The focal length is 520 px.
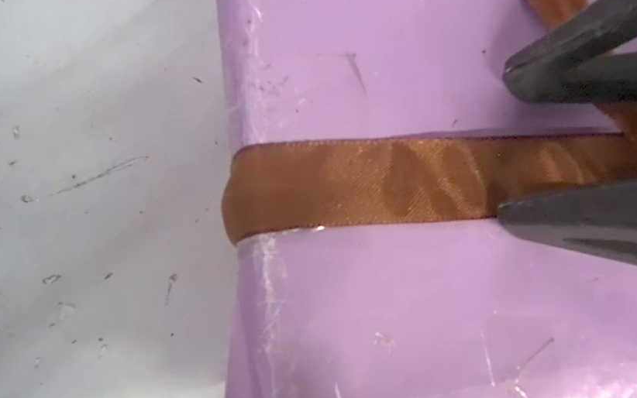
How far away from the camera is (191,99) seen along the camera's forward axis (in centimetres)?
20.7

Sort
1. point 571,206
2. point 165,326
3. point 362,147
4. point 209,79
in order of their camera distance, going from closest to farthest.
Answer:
point 571,206, point 362,147, point 165,326, point 209,79

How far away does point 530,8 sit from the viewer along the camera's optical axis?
14.4 cm

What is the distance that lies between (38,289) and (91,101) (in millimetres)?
62

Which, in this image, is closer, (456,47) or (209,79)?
(456,47)

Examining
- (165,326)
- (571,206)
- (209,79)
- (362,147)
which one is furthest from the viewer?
(209,79)

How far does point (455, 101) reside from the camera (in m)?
0.13

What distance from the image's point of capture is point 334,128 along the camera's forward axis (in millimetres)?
127

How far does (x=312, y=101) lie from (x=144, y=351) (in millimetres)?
105

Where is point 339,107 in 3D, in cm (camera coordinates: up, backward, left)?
(2.1, -12.9, -0.6)

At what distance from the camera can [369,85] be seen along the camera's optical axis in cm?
13.1

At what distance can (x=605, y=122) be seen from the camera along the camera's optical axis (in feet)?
0.46

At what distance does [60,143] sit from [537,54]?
0.16 meters

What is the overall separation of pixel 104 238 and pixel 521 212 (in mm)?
140

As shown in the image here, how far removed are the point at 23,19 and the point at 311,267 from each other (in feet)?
0.49

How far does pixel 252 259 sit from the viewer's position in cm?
12.2

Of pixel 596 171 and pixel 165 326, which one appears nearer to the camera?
pixel 596 171

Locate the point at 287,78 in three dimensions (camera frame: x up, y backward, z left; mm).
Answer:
(27, -129, 6)

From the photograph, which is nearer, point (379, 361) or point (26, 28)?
point (379, 361)

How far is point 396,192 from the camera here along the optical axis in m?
0.12

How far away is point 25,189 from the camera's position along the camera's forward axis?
7.58 inches

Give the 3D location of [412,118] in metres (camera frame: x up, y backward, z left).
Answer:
(0.019, -0.131, -0.025)
